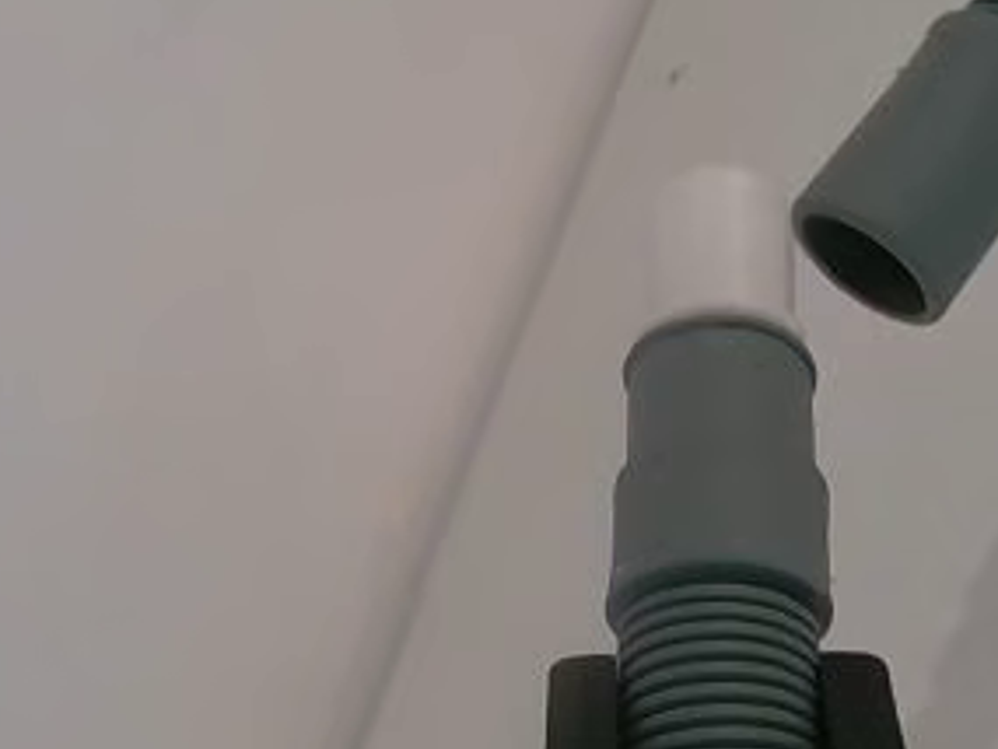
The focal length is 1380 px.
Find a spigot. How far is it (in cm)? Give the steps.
Location: (723, 253)
Opposite edges: (654, 244), (794, 251)
Size in pixels = √((794 - 654)² + (251 - 244)²) = 140 px
True size ≈ 1.7 cm
Distance = focal length × true size / size in pixels = 1380 × 1.7 / 140 = 16.8 cm
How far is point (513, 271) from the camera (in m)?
0.490
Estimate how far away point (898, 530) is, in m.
0.332
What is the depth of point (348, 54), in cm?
43.7
